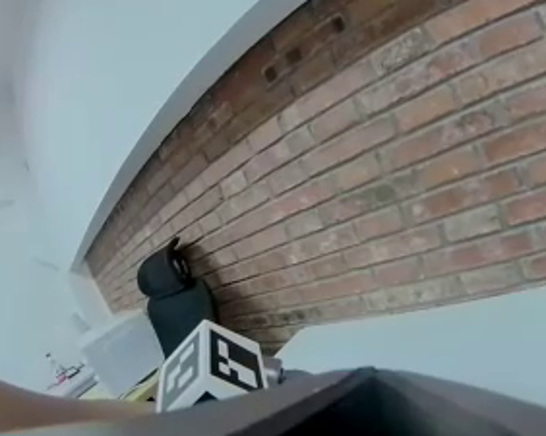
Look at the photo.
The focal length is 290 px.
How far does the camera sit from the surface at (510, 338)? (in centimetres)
About 31.8 centimetres.
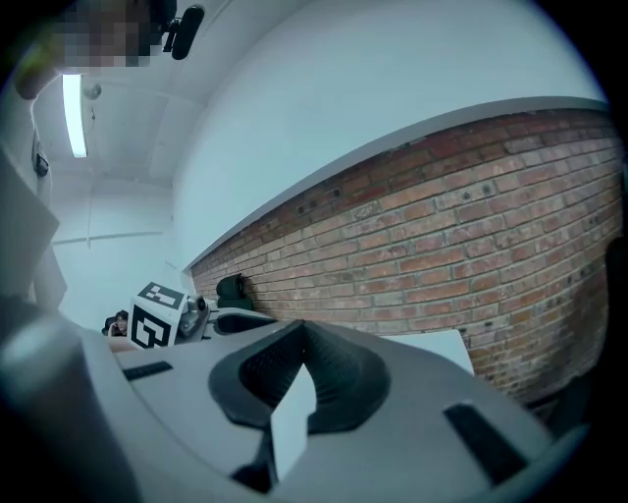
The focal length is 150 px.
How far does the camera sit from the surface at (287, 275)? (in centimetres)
About 76.5 centimetres.
